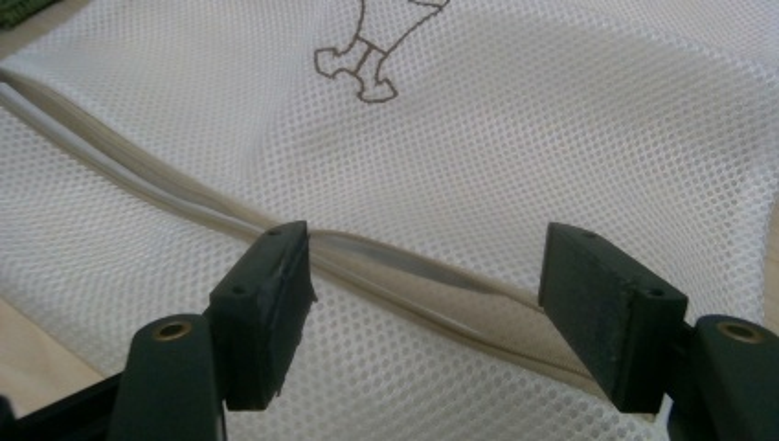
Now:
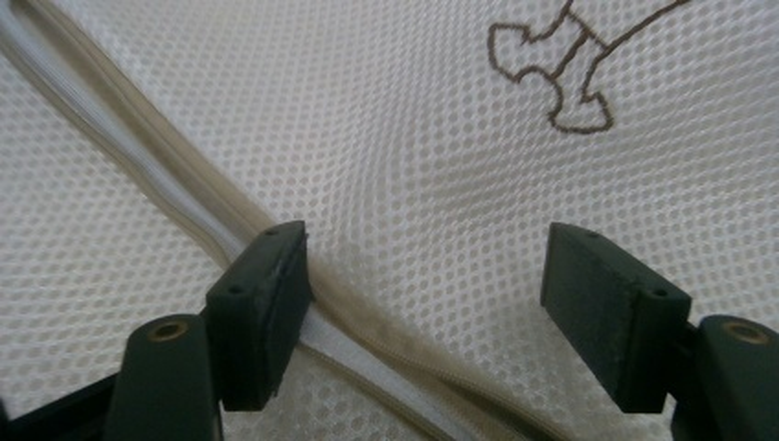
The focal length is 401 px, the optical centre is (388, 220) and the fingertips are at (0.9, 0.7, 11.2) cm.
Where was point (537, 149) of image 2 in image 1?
[354, 114]
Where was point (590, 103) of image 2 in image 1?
[381, 84]
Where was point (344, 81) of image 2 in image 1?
[237, 100]
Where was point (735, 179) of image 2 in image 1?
[475, 112]
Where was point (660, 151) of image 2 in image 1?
[428, 104]
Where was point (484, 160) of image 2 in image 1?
[324, 125]
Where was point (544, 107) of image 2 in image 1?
[353, 90]
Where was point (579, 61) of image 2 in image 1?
[369, 62]
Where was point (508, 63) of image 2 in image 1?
[326, 69]
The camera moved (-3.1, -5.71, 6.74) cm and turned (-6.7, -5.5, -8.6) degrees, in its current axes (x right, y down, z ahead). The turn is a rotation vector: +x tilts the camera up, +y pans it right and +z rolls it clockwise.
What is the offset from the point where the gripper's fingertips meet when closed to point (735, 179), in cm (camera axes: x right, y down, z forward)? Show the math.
Match in image 1: (475, 112)
Lens distortion: small
Corrected for the turn = (475, 112) rotated by (6.7, 5.5, 8.6) degrees = (540, 75)
Shift in x = 540 - 735 = -195 px
Pixels from centre = 540 - 388 = 152 px
Depth = (focal length · move right - pixels from centre · move ahead) / shift = (401 · (-3.1) - 152 · 6.74) / (-195) = (-1243.1 - 1024.48) / (-195) = -2267.58 / (-195) = 11.6 cm
Right of the camera ≈ 10.2 cm
Down from the camera ≈ -1.2 cm
Offset = (right, down, depth) - fingertips = (10.2, -1.2, 11.6) - (0.9, 0.7, 11.2) = (9.3, -1.9, 0.4) cm
Would closing now pinch that exact spot? no
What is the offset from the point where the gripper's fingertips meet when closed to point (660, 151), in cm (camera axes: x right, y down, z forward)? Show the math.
Match in image 1: (428, 104)
Lens distortion: small
Corrected for the turn = (428, 104) rotated by (6.7, 5.5, 8.6) degrees = (491, 60)
Shift in x = 491 - 660 = -169 px
Pixels from centre = 491 - 388 = 103 px
Depth = (focal length · move right - pixels from centre · move ahead) / shift = (401 · (-3.1) - 103 · 6.74) / (-169) = (-1243.1 - 694.22) / (-169) = -1937.32 / (-169) = 11.5 cm
Right of the camera = (x - centre x) · depth / focal length = (660 - 388) · 11.5 / 401 = 7.8 cm
Down from the camera = (y - centre y) · depth / focal length = (151 - 220) · 11.5 / 401 = -2.0 cm
Offset = (right, down, depth) - fingertips = (7.8, -2.0, 11.5) - (0.9, 0.7, 11.2) = (6.9, -2.7, 0.3) cm
Would closing now pinch that exact spot? no
